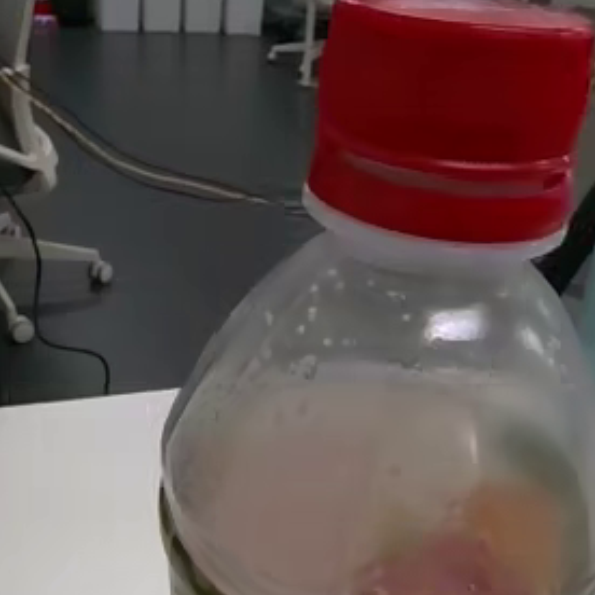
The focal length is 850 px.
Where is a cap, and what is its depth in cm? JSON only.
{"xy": [410, 113], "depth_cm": 8.7}
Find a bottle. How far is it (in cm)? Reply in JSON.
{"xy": [389, 524], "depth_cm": 9.6}
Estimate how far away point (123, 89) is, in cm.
471.3
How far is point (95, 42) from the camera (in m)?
5.953
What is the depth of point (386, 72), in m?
0.087
